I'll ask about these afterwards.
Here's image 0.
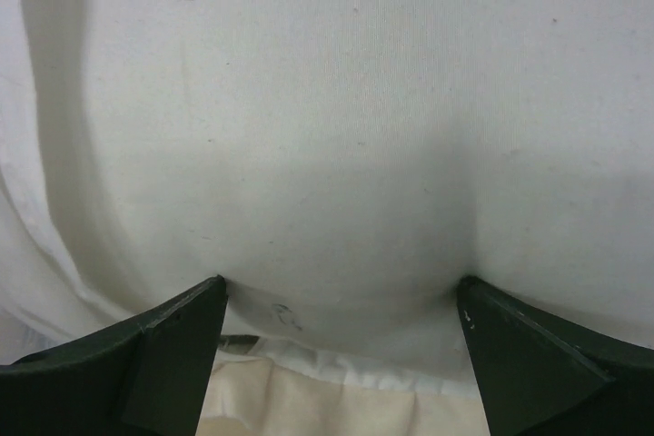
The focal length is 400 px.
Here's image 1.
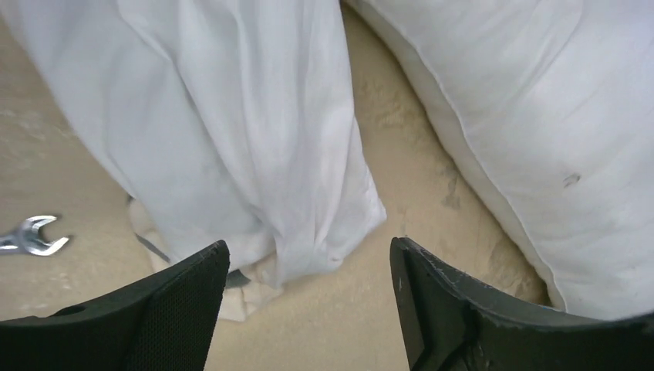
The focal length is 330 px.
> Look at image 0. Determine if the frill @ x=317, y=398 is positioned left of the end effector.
Yes.
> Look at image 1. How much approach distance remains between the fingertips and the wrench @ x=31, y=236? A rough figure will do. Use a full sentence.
Moving straight along its axis, the tool tip reaches the level of the wrench @ x=31, y=236 after 0.07 m.
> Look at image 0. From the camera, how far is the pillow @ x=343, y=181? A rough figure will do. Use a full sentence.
Looking through the camera, the pillow @ x=343, y=181 is about 0.12 m away.
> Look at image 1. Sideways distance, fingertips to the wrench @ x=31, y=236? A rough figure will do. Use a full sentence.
To be in line with the wrench @ x=31, y=236, the fingertips should slide 0.23 m left.
